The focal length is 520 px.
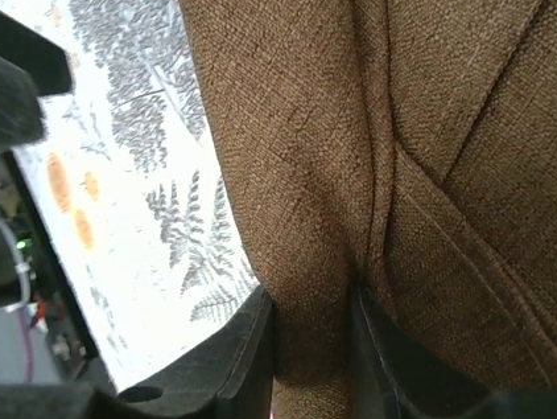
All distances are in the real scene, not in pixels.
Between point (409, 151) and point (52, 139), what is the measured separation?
0.275m

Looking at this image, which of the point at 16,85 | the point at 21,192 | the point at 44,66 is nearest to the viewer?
the point at 16,85

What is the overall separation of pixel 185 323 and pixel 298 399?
118 mm

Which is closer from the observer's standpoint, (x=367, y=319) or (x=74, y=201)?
(x=367, y=319)

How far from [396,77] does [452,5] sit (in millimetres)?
21

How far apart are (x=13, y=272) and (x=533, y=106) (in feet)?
1.270

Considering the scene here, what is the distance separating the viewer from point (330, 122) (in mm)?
123

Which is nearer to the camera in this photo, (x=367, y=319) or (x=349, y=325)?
(x=367, y=319)

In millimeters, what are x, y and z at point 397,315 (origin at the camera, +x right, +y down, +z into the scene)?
(32, 29, 137)

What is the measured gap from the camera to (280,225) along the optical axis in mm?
128

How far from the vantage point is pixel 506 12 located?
100 millimetres

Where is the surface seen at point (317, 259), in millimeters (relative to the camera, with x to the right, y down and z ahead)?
(10, 12, 127)

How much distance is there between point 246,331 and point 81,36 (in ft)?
0.727

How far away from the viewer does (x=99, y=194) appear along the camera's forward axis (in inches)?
11.67

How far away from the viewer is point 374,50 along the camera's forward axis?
0.407 ft

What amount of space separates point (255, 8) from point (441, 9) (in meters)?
0.041

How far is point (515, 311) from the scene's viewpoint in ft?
0.367

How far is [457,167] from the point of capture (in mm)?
117

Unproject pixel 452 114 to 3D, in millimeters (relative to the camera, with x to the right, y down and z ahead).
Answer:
(39, -21, 114)

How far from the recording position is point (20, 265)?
0.395 meters

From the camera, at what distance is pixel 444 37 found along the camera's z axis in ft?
0.367

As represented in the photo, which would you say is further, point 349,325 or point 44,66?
point 44,66

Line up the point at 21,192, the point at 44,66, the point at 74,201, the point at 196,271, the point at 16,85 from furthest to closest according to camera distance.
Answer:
1. the point at 21,192
2. the point at 74,201
3. the point at 196,271
4. the point at 44,66
5. the point at 16,85
